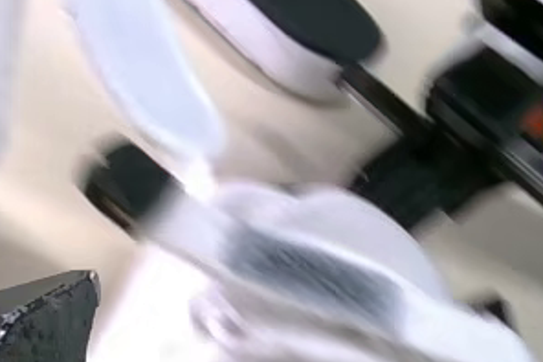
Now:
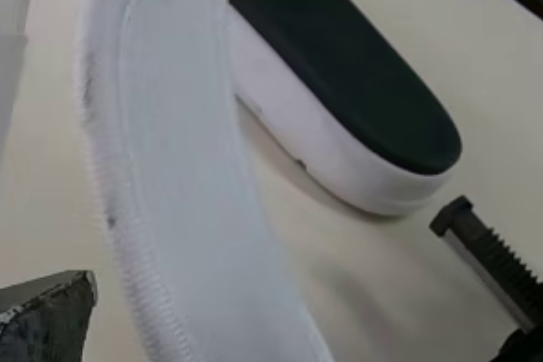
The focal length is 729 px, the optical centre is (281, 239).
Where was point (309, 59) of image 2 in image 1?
out of view
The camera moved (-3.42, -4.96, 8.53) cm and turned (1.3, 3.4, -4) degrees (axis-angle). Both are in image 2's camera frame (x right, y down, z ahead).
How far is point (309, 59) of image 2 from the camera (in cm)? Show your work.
Match in image 1: out of view, so can't triangulate
Estimated depth ≈ 26.3 cm
